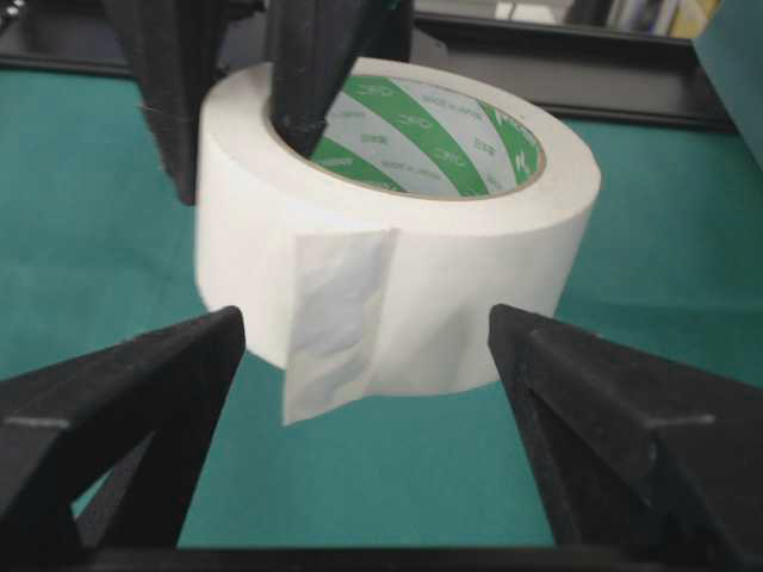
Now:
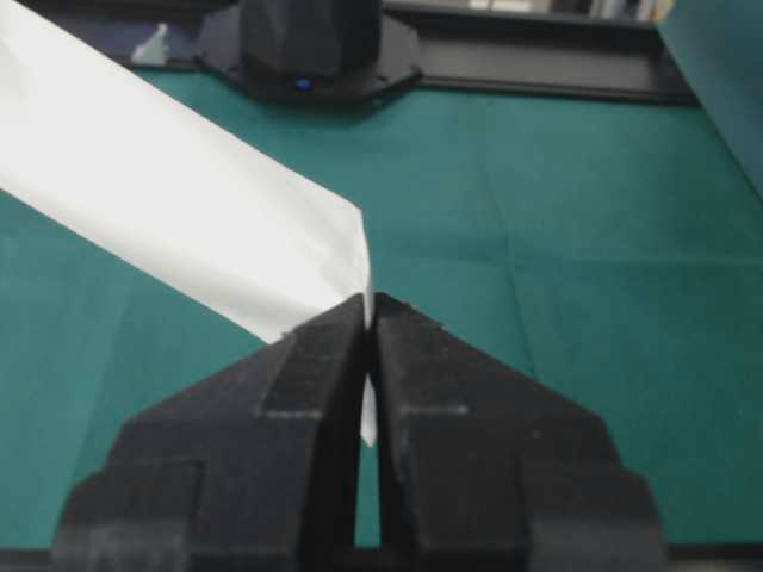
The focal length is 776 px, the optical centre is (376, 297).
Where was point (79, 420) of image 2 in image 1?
hidden
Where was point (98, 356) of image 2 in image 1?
hidden
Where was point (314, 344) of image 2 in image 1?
on the gripper
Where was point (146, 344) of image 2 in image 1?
hidden
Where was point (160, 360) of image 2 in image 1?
hidden
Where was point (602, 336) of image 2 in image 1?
hidden
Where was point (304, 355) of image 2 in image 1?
on the gripper
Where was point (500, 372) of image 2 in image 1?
on the gripper
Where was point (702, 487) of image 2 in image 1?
out of view
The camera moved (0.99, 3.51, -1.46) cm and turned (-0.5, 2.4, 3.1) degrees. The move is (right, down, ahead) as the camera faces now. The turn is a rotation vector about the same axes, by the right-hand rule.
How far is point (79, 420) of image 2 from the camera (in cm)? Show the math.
Same point in image 1: hidden, so can't triangulate
Depth by eye ≈ 28.3 cm
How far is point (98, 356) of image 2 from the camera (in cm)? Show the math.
Same point in image 1: hidden, so can't triangulate
Depth by eye ≈ 30.4 cm
